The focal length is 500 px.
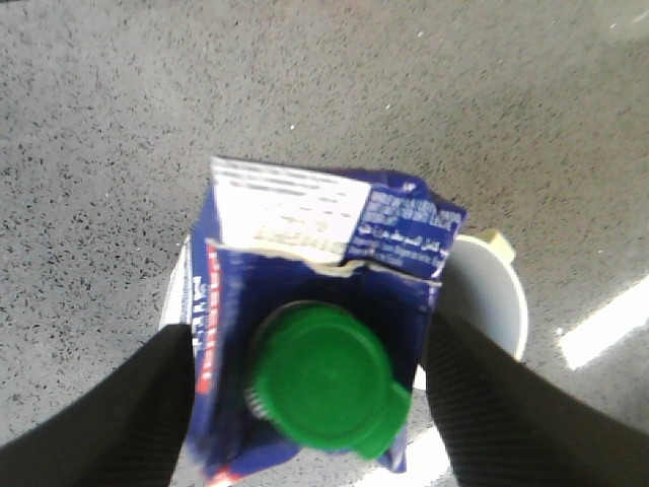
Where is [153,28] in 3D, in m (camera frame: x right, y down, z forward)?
(-0.116, -0.130, 0.338)

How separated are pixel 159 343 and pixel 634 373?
1.466 feet

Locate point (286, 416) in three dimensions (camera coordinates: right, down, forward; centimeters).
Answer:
(-0.8, 4.1, 10.4)

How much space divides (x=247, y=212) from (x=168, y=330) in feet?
0.10

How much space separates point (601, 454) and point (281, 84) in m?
0.34

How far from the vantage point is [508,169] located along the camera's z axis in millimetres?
425

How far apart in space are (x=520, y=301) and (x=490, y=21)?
0.29m

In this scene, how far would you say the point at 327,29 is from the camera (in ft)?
1.28

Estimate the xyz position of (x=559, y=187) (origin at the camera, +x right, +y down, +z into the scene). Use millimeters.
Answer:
(206, -30, 441)

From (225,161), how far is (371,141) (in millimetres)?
286

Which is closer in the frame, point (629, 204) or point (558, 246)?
point (558, 246)

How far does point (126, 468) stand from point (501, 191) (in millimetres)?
391

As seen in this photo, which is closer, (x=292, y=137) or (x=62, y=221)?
(x=62, y=221)

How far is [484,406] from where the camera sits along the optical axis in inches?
3.45

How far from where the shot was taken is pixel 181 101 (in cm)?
33.6

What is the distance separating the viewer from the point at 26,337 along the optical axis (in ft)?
0.90

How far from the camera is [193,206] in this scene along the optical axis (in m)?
0.33

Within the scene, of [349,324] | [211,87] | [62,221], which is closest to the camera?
[349,324]

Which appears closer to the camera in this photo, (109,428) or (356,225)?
(109,428)

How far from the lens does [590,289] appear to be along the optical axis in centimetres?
42.7

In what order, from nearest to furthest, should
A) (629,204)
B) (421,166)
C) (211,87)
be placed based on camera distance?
(211,87), (421,166), (629,204)

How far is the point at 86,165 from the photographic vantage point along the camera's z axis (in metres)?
0.30

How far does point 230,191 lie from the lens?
110 mm
